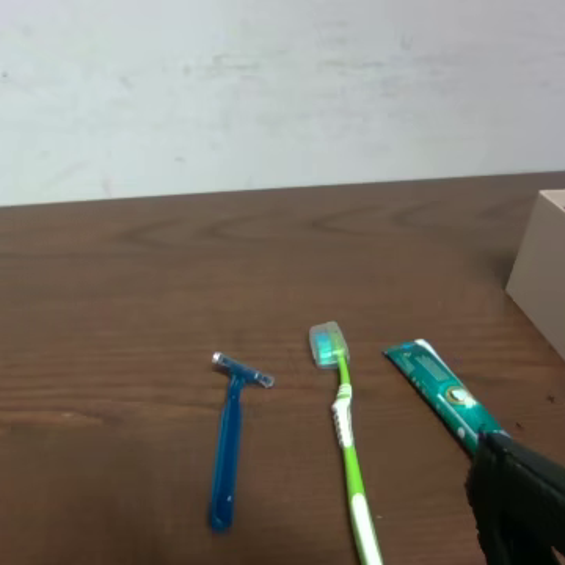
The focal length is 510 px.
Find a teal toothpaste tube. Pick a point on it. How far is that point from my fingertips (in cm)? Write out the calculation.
Where the fingertips would meet: at (210, 464), depth: about 9.5 cm
Teal toothpaste tube: at (468, 421), depth: about 29.5 cm
Forward = object depth - fingertip depth = 29.5 - 9.5 = 20.0 cm
Right of the fingertips: about 14.8 cm
Down from the fingertips: about 4.6 cm
Straight-line distance = sqrt(forward^2 + right^2 + down^2) = sqrt(20.0^2 + 14.8^2 + 4.6^2) = 25.3 cm
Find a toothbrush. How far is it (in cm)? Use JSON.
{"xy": [328, 346], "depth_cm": 35.8}
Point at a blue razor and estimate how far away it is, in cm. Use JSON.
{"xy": [245, 375], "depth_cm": 34.9}
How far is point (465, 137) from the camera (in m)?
0.61
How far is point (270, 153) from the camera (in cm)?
59.5
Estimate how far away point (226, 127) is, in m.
0.57
